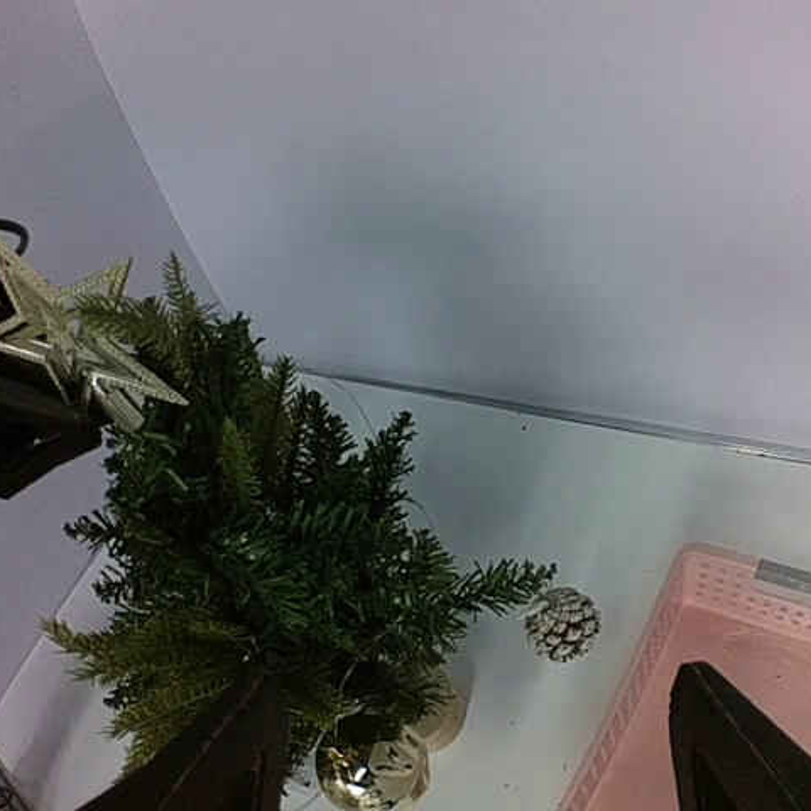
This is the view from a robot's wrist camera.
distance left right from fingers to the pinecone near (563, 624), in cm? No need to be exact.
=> 5 centimetres to the right
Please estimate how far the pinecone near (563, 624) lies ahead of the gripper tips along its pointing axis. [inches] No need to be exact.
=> roughly 6 inches
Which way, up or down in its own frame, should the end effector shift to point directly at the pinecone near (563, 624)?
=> down
